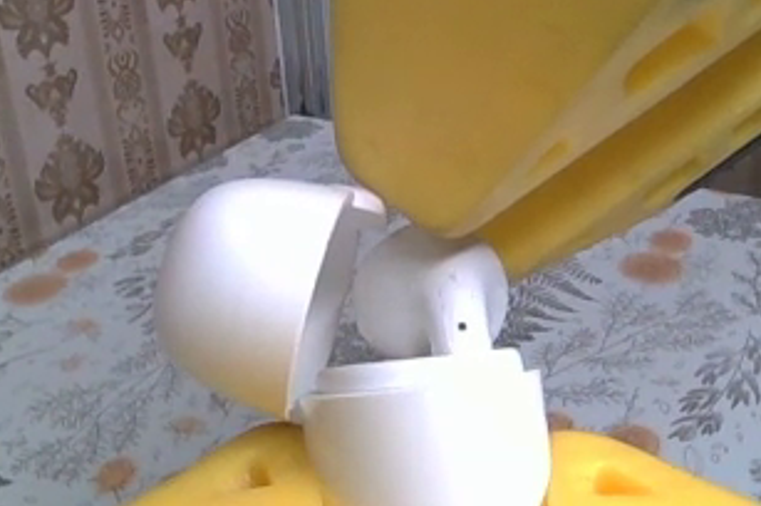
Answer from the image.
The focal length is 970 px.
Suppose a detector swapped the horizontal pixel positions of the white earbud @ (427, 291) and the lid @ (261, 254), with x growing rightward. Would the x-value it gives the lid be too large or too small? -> too large
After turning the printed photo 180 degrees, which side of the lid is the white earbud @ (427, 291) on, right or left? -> left
